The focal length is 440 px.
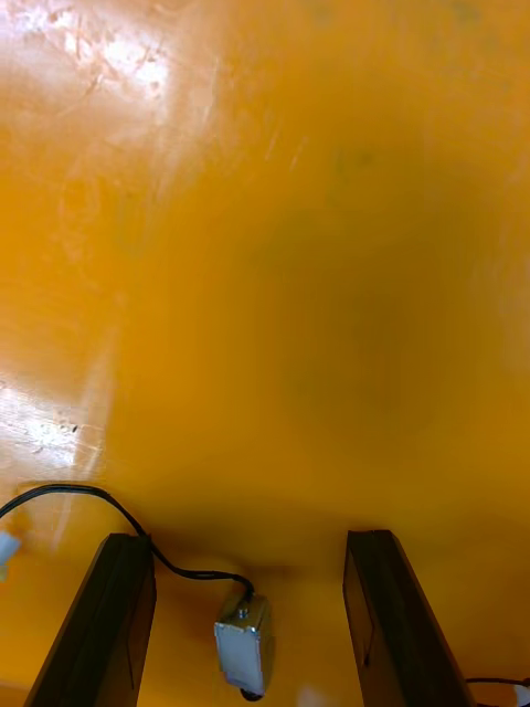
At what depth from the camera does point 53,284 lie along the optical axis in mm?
79

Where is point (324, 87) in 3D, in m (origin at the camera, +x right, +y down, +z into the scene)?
(0.011, -0.040, 0.068)

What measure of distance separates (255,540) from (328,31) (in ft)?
0.332

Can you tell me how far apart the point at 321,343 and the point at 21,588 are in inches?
3.78

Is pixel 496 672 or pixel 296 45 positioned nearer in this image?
pixel 296 45

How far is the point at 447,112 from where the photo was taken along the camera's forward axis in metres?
0.069

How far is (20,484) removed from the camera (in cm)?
9.5

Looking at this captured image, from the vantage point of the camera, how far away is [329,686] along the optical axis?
120 mm

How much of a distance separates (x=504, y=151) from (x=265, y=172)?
0.040 metres

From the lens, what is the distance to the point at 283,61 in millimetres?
67

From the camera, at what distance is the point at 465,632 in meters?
0.113

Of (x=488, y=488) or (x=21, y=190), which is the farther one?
(x=488, y=488)

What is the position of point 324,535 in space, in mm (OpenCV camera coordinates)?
(16, 45, 101)

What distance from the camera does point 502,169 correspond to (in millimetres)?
73

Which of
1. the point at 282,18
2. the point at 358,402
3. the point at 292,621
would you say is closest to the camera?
the point at 282,18

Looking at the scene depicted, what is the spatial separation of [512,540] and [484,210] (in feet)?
0.255

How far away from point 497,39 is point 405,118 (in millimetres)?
17

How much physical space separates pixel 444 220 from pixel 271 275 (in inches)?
1.25

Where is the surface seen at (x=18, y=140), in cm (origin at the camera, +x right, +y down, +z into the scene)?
(-3.9, -3.3, 7.1)

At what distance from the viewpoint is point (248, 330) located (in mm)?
83

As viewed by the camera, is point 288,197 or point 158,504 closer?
point 288,197

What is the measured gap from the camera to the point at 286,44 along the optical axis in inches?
2.60

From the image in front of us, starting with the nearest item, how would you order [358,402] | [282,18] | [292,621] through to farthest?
[282,18]
[358,402]
[292,621]
